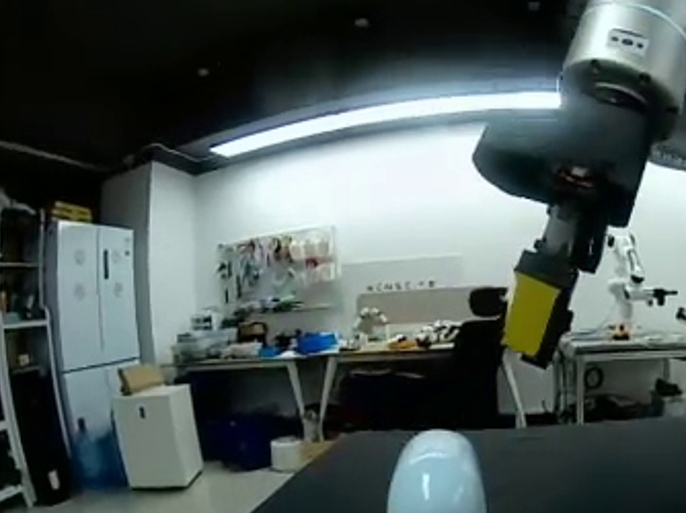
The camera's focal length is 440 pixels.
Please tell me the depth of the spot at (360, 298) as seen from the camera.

around 3.341 meters

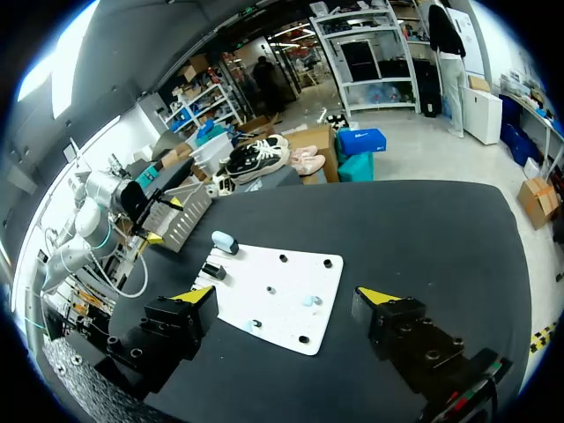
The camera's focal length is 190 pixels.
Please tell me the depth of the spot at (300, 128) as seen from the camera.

around 2.039 meters

